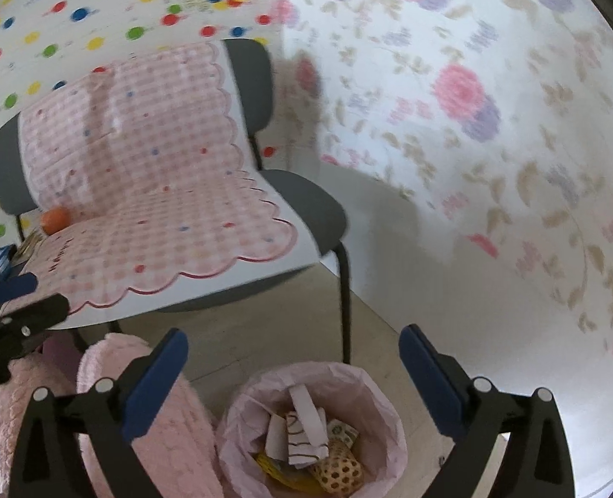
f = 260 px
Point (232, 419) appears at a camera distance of 31.6 cm.
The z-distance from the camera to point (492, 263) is 42.6 cm.
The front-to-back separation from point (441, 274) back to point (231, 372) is 10.2 cm.
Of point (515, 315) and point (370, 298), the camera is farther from point (370, 298).
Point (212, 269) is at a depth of 31.1 cm.
